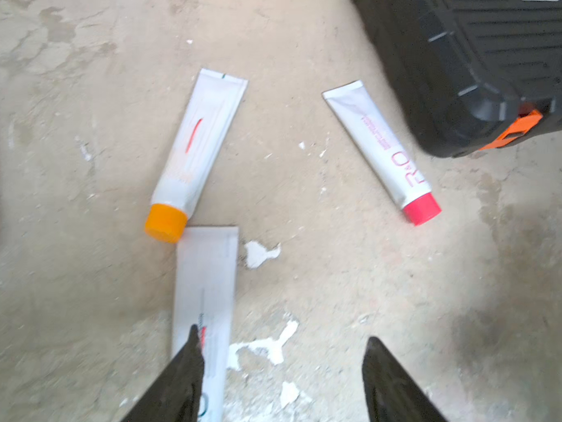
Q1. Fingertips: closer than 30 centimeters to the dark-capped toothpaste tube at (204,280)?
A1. Yes

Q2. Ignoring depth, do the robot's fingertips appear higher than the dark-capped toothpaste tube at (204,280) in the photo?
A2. No

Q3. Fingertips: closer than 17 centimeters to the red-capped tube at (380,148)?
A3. No

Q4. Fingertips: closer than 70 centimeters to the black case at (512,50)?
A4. Yes

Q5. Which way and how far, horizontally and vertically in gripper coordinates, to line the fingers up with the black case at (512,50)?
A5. Right 21.8 centimeters; up 8.8 centimeters

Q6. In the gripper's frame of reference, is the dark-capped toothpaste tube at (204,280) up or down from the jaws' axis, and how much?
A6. Down 5.8 centimeters

